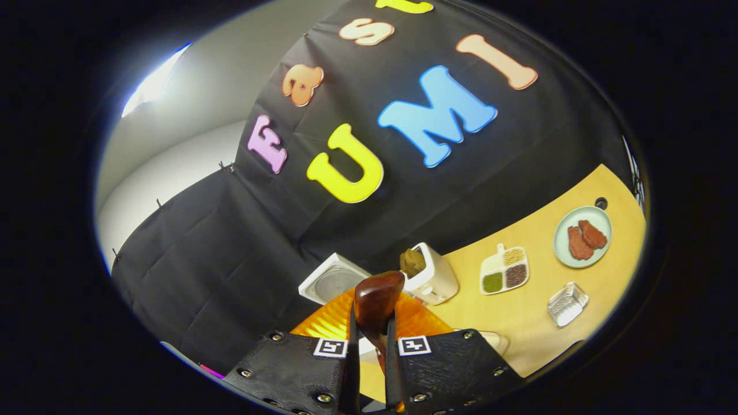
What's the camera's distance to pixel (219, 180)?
Pixel (219, 180) is at a depth of 94.8 cm.
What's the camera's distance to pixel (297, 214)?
Pixel (297, 214) is at a depth of 99.2 cm.
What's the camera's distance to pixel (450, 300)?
Pixel (450, 300) is at a depth of 52.3 cm.
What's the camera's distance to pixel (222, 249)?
Pixel (222, 249) is at a depth of 80.8 cm.
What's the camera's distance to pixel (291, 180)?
Pixel (291, 180) is at a depth of 88.4 cm.
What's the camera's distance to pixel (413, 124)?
Pixel (413, 124) is at a depth of 55.9 cm.
